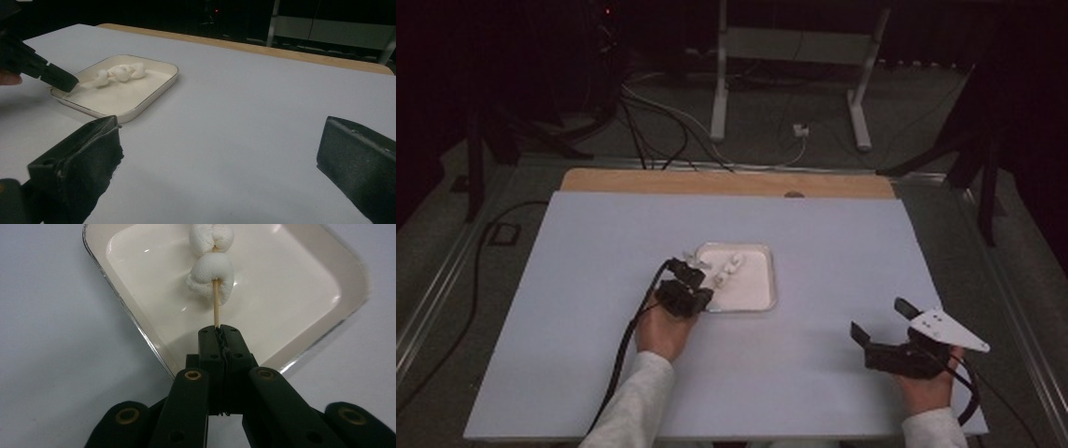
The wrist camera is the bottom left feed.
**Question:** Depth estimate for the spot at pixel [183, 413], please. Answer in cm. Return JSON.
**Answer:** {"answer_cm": 5.3}

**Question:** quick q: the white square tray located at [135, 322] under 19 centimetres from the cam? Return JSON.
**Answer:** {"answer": true}

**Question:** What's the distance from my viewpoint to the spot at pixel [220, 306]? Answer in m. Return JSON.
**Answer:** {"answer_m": 0.136}

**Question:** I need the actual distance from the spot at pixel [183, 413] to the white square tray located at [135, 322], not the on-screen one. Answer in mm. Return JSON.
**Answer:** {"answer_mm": 70}

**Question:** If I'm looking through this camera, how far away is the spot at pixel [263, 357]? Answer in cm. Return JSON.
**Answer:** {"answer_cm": 12.7}

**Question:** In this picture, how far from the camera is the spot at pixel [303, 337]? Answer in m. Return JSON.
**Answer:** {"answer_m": 0.134}

